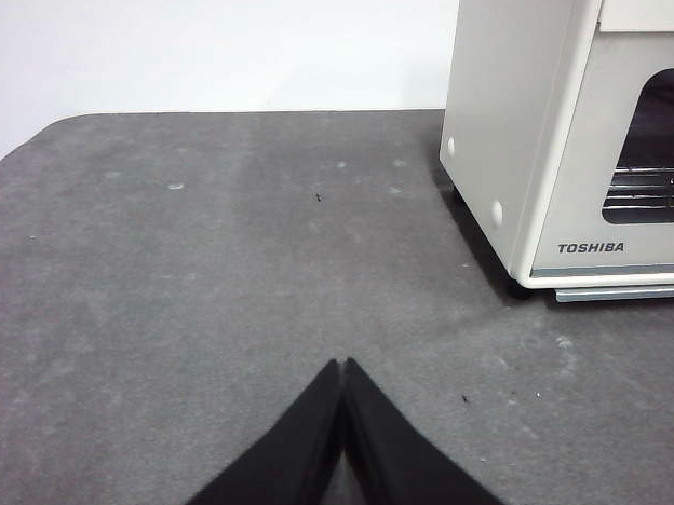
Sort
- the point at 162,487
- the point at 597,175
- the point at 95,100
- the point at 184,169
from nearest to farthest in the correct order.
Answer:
the point at 162,487, the point at 597,175, the point at 184,169, the point at 95,100

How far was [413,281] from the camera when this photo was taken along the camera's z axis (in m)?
0.361

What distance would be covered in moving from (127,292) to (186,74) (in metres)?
0.436

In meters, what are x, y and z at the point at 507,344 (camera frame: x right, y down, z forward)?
(0.106, 0.057, 0.304)

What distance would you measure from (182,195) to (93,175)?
116 millimetres

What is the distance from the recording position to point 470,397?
26.9 centimetres

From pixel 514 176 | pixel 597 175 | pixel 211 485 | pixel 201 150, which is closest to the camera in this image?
pixel 211 485

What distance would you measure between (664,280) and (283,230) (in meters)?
0.282

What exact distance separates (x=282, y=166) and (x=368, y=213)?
0.140 m

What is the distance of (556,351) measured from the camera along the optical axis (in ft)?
0.980

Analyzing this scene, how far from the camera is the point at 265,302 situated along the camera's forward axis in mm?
340

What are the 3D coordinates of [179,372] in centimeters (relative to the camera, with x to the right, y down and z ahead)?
(-9.1, 7.0, 28.5)

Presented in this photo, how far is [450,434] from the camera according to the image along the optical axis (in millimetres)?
249

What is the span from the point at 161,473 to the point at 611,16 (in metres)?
0.296

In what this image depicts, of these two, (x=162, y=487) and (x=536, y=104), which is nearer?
(x=162, y=487)

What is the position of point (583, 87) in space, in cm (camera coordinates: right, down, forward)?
(12.2, -8.1, 24.2)

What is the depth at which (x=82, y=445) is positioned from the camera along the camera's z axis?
24.5cm

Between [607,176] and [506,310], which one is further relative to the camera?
[506,310]

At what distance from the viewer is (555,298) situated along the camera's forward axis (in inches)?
12.51

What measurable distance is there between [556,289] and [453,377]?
0.095 meters

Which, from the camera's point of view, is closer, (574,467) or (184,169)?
(574,467)

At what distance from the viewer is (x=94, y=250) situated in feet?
1.303

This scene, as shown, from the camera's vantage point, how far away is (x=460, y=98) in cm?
40.6
